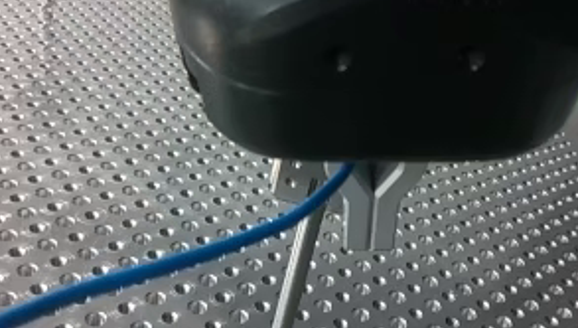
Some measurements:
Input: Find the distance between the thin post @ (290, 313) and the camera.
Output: Roughly 223 millimeters from the viewpoint.
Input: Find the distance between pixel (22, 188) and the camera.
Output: Roughly 340 millimeters from the viewpoint.
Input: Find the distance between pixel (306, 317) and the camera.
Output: Roughly 296 millimeters from the viewpoint.
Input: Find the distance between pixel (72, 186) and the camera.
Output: Roughly 352 millimeters from the viewpoint.
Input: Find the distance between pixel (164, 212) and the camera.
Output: Roughly 345 millimeters from the viewpoint.
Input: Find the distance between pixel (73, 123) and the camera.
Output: Roughly 413 millimeters from the viewpoint.
